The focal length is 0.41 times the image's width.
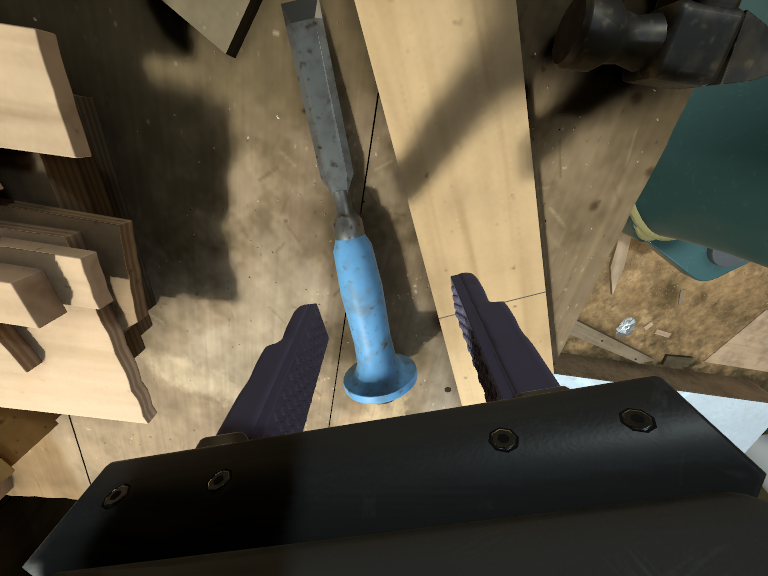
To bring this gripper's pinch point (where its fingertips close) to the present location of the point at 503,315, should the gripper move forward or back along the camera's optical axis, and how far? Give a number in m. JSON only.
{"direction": "back", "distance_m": 0.044}

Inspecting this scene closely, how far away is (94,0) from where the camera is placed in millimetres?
166

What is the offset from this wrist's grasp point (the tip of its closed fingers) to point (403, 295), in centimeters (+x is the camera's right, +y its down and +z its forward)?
(1.2, -0.4, 8.4)

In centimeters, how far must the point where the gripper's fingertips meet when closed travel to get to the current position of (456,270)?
8.3

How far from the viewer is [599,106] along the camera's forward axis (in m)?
0.18

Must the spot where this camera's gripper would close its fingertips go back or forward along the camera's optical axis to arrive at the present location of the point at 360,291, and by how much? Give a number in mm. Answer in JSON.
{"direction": "forward", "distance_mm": 47}

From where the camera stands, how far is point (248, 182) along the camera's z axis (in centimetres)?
20.3

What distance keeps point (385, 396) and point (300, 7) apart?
0.21m

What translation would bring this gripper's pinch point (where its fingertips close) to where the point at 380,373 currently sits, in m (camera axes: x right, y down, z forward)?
(-0.004, 0.046, 0.065)

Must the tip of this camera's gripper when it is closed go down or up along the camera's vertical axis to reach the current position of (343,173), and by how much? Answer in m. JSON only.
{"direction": "up", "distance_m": 0.073}

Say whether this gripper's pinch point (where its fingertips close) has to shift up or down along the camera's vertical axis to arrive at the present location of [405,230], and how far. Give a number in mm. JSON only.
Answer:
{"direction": "up", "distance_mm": 46}

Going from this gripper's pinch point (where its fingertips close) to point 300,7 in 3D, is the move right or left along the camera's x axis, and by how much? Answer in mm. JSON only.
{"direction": "left", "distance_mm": 42}

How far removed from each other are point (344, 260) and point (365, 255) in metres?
0.01

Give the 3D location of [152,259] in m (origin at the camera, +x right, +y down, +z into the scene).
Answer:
(-0.156, -0.019, 0.225)

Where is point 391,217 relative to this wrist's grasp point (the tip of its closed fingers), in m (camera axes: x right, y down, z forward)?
(0.003, -0.054, 0.060)

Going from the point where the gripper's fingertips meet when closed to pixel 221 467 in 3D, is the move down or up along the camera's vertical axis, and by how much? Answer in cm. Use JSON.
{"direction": "down", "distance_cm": 2.4}

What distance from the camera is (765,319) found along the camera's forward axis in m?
1.14

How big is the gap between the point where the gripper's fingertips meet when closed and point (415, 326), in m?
0.10

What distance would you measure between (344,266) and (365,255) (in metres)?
0.01

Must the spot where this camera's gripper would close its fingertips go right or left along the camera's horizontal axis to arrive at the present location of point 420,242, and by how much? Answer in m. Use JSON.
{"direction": "right", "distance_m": 0.022}
